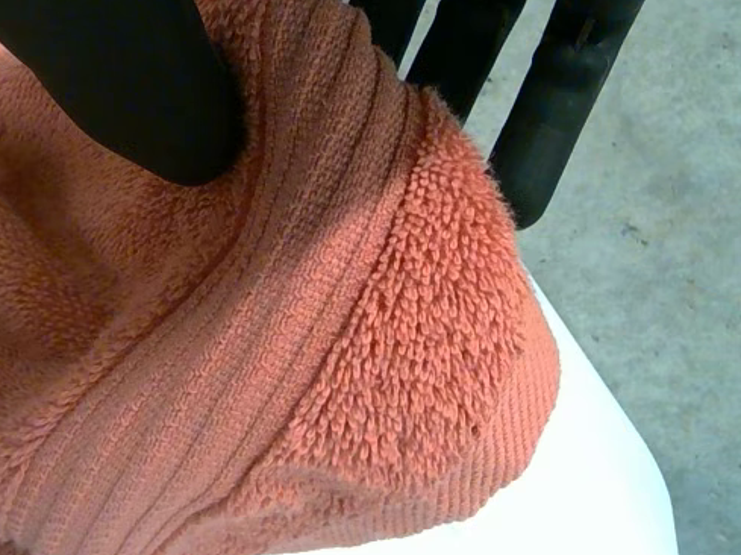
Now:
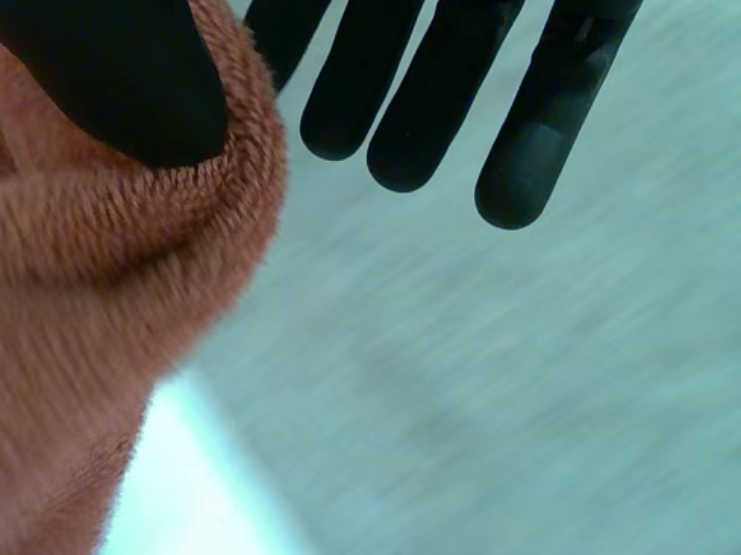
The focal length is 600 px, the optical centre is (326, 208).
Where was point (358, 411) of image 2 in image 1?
[585, 178]
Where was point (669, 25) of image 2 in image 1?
out of view
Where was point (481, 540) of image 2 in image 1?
[686, 286]
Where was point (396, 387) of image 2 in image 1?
[623, 158]
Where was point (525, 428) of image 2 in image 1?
out of view
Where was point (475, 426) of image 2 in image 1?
[696, 194]
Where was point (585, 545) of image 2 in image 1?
out of view
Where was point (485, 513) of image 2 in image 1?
[694, 265]
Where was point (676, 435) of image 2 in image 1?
out of view
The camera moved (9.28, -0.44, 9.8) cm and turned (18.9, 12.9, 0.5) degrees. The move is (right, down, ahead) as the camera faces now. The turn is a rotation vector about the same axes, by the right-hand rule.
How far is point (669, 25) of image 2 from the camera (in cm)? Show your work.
Match in image 1: out of view, so can't triangulate
Depth: about 45.2 cm
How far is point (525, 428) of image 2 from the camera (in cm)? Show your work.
Match in image 1: out of view, so can't triangulate
Depth: about 48.3 cm
